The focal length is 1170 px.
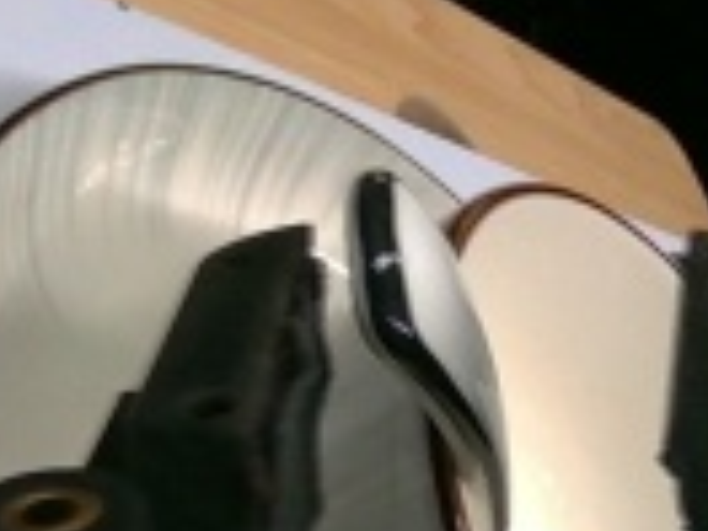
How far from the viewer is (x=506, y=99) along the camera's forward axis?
43.4cm

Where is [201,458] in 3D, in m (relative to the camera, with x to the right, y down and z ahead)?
(-0.010, 0.012, 0.073)

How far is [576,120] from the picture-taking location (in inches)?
19.13

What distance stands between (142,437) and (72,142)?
0.340 feet

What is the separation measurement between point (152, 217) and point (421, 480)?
106 mm

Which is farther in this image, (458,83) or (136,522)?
(458,83)

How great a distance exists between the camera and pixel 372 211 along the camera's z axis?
0.079 metres

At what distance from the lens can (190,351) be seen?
85 mm

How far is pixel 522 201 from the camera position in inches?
6.13

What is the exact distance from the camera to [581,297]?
17.5 cm

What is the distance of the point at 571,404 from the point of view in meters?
0.181

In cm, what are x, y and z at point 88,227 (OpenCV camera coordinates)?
(-4.0, -0.6, 18.0)

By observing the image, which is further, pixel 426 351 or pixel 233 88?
pixel 233 88

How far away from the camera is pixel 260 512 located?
7.4cm

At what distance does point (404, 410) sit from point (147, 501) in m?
0.029

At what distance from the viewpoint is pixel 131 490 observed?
0.071 m

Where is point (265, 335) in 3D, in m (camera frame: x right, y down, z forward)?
(-0.007, 0.005, 0.087)

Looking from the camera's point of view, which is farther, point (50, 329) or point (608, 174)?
point (608, 174)

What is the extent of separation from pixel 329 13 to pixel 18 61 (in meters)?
0.165

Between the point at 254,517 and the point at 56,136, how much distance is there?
10.3 centimetres

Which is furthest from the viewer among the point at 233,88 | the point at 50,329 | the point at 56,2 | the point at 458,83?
the point at 458,83

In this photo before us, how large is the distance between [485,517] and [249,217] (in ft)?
0.374

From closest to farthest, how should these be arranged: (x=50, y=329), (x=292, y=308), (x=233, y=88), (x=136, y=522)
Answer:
(x=136, y=522), (x=292, y=308), (x=50, y=329), (x=233, y=88)
